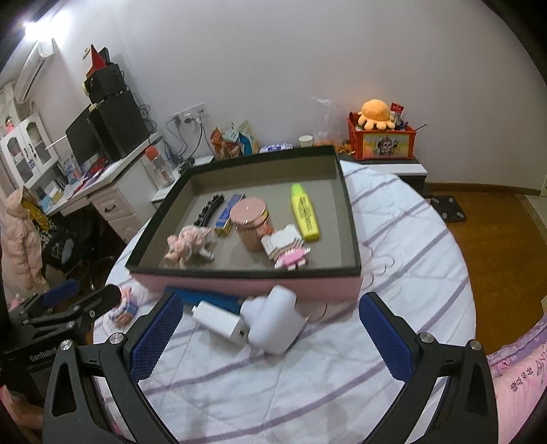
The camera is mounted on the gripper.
<question>Work out how far the rose-gold jar at column 249, row 216 is from the camera's viewpoint.</question>
<answer>about 9.4 inches</answer>
<question>In this image, is the rose-gold jar at column 249, row 216 narrower than 3 inches? (Y/N)</question>
<answer>Y</answer>
<question>how far between the rose-gold jar at column 249, row 216 and the yellow highlighter at column 303, row 208</question>
<answer>about 3.3 inches</answer>
<question>Tell me how far into the scene the yellow highlighter at column 303, row 208 sits, measured from the camera.</question>
<answer>about 11.1 inches</answer>
